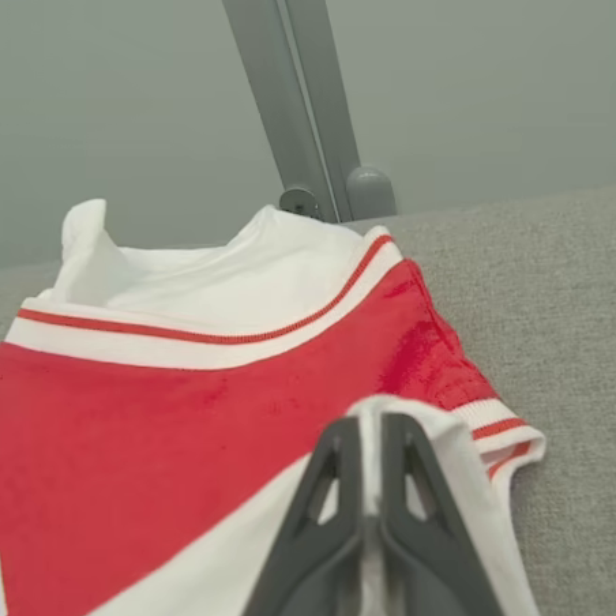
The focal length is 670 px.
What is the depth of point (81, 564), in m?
0.172
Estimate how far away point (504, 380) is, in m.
0.195
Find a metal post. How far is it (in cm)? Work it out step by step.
Position in the image: (280, 47)
Opposite edges: (244, 69), (334, 42)
Apparent size = √((334 − 244)² + (69 − 42)²) = 94 px
True size ≈ 6.5 cm
Depth = focal length × true size ÷ apparent size = 670 × 6.5 ÷ 94 = 46.3 cm
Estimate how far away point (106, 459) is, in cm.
19.6
